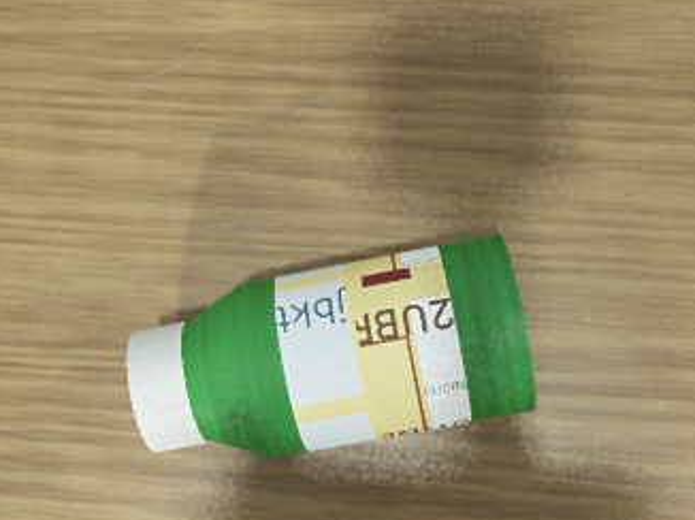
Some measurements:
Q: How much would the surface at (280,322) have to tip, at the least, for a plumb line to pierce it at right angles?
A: 24 degrees
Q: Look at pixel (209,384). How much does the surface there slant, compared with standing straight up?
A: 64 degrees
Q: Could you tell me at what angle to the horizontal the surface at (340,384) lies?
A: 21 degrees
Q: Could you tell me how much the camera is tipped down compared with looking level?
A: 81 degrees
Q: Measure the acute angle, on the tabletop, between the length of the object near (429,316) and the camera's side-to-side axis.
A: 11 degrees
